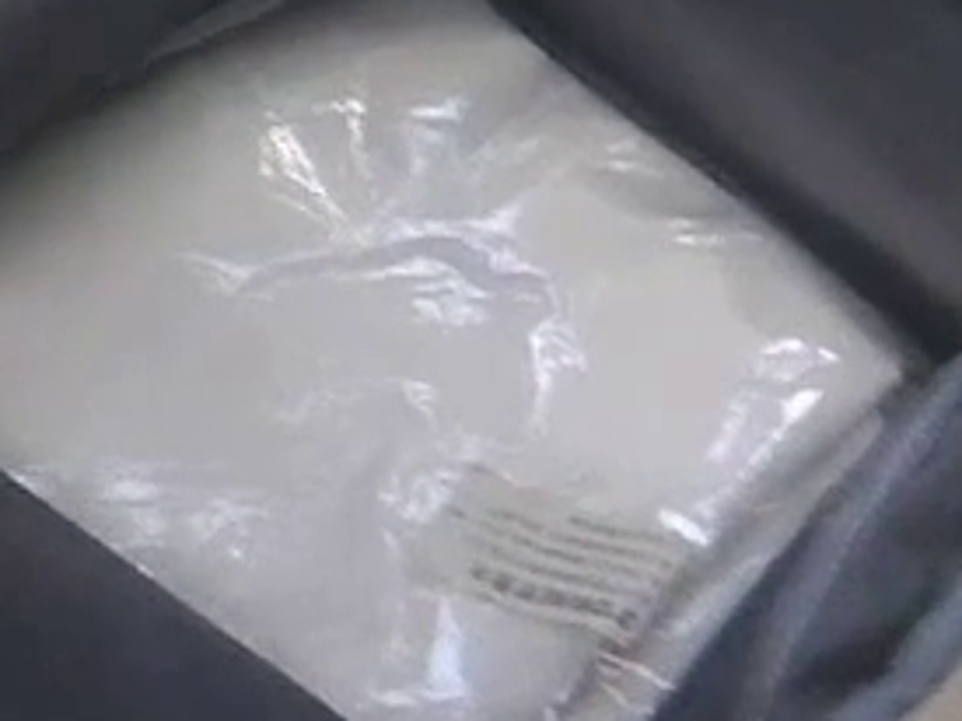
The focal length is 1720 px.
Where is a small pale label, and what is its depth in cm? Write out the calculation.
Position in the image: (519, 547)
Edge pixels: (440, 522), (667, 592)
Apparent span = √((667 - 440)² + (592 - 522)²) = 238 px
Actual span ≈ 4.6 cm
Depth = focal length × actual span / apparent span = 1720 × 4.6 / 238 = 33.2 cm
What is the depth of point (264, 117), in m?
0.401
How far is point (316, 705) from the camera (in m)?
0.281
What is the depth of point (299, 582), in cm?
33.5
